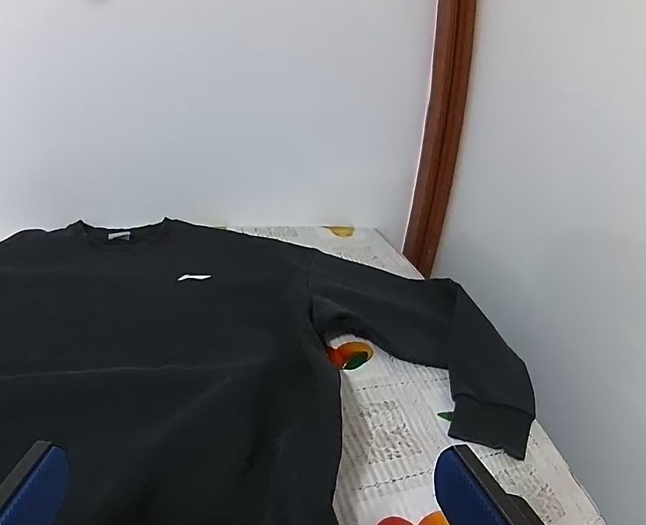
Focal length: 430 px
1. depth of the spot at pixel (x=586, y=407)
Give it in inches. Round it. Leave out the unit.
20
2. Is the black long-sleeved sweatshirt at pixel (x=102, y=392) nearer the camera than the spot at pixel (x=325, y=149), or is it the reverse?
black long-sleeved sweatshirt at pixel (x=102, y=392)
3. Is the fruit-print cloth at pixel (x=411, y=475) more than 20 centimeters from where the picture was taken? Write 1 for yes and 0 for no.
1
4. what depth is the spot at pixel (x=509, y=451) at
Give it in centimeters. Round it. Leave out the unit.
39
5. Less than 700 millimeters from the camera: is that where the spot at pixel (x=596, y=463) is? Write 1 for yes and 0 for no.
1
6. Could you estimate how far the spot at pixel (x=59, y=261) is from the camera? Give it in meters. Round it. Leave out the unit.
0.57
